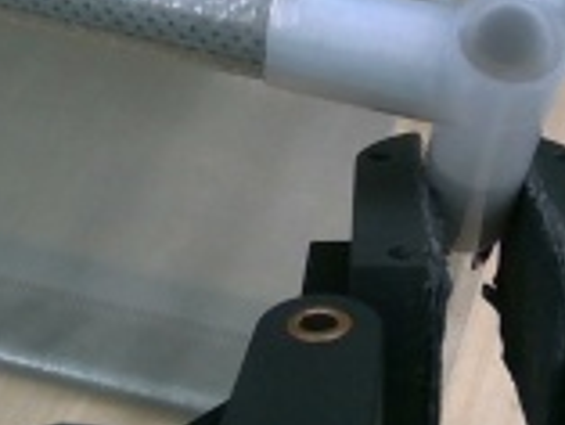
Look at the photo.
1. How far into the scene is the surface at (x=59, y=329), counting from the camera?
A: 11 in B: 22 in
A
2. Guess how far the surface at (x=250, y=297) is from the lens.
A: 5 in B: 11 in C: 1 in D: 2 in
B
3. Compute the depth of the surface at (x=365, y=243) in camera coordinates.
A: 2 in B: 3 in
B
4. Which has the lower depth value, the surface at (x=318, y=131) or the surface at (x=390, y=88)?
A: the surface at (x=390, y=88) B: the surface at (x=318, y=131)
A
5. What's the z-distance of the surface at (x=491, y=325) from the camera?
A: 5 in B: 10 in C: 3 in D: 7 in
B
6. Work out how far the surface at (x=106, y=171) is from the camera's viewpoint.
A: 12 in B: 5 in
A
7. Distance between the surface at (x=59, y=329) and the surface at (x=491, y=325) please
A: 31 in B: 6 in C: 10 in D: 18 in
B
